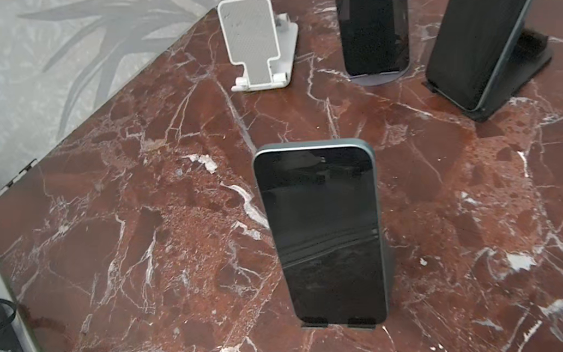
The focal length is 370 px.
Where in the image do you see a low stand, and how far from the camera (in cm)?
[360,325], 26.9 cm

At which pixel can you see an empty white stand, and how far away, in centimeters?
(254, 44), 44.4 centimeters

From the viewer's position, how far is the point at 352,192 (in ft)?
0.685

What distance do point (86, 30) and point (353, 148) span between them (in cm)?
54.9

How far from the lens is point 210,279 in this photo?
374 millimetres

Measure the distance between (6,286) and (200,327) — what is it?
25.5cm

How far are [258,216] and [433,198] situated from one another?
0.176 metres

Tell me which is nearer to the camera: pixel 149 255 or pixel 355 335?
pixel 355 335

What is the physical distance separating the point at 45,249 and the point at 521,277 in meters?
0.500

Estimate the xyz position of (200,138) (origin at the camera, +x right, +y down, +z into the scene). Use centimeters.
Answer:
(-9.6, -4.3, 47.5)

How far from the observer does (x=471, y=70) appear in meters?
0.329

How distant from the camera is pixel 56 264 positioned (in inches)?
17.69

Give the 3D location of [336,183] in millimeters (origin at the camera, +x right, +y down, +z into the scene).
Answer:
(32, 4, 208)

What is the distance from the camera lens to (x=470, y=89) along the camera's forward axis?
335mm

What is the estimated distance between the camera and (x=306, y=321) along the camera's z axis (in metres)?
0.284

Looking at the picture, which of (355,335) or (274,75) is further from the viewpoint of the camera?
(274,75)

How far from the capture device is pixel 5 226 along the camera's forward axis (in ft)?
1.665

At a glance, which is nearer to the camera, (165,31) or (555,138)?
(555,138)

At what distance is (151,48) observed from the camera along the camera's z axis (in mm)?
666
